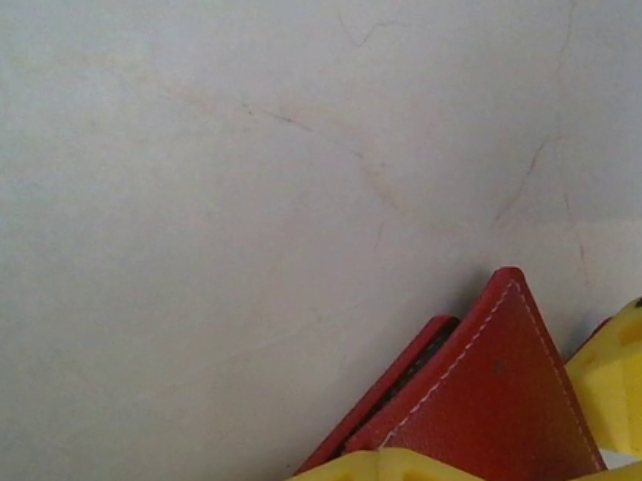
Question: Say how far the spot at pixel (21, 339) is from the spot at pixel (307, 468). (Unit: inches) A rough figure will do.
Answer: 2

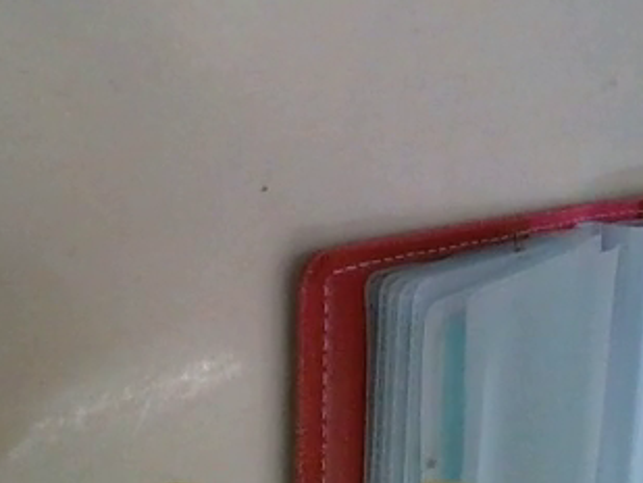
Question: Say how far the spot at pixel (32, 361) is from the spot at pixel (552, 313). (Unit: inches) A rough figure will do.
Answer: 4

